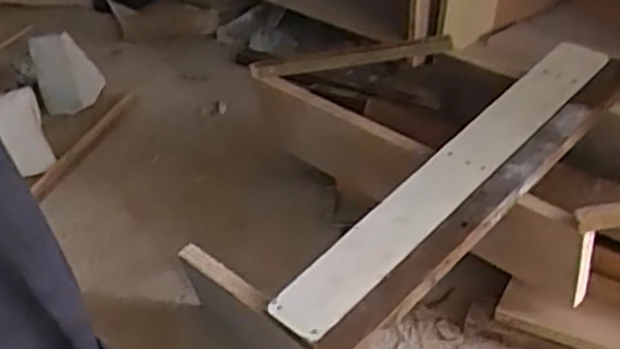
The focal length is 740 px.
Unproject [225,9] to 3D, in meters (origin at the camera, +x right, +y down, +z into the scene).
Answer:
(-0.193, -0.379, 1.699)

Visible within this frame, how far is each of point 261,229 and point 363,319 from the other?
12.62 inches

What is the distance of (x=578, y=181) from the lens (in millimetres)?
880

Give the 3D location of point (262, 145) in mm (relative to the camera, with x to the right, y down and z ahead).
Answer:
(-72, -44, 1128)

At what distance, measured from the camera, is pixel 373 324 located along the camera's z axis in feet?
2.182

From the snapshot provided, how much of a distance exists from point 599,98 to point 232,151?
548 millimetres

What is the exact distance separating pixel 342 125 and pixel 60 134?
531mm

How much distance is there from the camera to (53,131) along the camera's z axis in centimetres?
121.0

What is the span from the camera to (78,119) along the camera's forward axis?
1222mm

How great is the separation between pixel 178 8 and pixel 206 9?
6.2 cm

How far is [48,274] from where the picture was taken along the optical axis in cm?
37.3

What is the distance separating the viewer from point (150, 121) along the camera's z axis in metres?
1.229

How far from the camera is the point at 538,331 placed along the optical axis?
81.6 centimetres

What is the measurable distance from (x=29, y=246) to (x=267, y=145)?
0.759 m

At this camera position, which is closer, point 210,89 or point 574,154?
point 574,154

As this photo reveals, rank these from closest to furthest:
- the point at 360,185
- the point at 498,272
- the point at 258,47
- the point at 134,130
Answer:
the point at 498,272
the point at 360,185
the point at 134,130
the point at 258,47

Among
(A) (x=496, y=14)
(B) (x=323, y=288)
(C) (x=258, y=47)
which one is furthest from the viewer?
(A) (x=496, y=14)

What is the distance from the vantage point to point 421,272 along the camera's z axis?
0.706 metres

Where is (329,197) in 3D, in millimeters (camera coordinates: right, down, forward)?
(29, 34, 1105)

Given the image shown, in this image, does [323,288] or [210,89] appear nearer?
[323,288]

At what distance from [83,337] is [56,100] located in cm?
91.0

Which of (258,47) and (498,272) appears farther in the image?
(258,47)

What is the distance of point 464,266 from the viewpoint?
2.874ft
